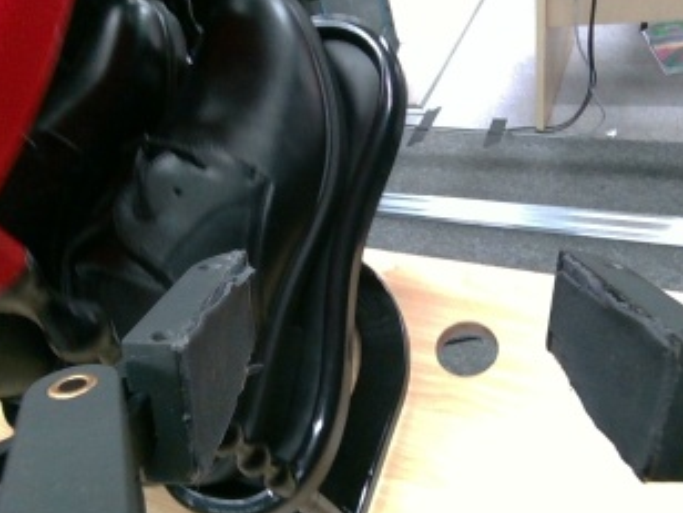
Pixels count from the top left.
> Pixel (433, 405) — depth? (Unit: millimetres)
362 millimetres
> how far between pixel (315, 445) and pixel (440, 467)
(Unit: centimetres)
12.7 centimetres
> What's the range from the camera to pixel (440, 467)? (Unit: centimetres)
33.2 centimetres
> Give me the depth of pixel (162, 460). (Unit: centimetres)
7.2 centimetres
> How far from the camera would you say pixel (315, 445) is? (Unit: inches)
9.8 inches
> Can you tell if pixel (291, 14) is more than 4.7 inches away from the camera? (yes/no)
yes
